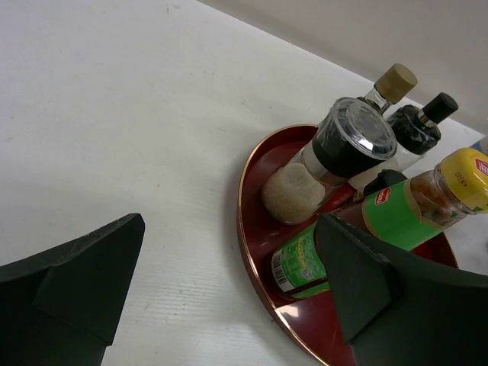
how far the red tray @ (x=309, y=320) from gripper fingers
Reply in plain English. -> The gap is 18.1 cm.
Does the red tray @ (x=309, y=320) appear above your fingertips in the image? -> No.
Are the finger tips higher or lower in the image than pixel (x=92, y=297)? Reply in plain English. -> In the image, the finger tips appear higher than pixel (x=92, y=297).
